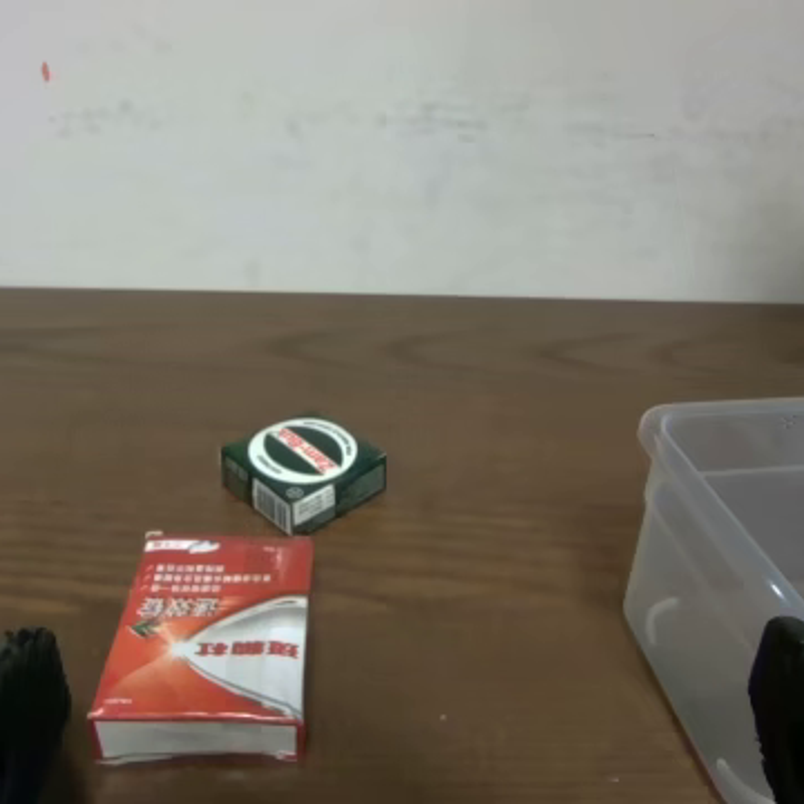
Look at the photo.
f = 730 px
Aim at the red box at <199, 688> image vertical direction	down
hand lateral shift for the dark green Zam-Buk box at <304, 470>	left 0.04m
the red box at <199, 688> lateral side	left
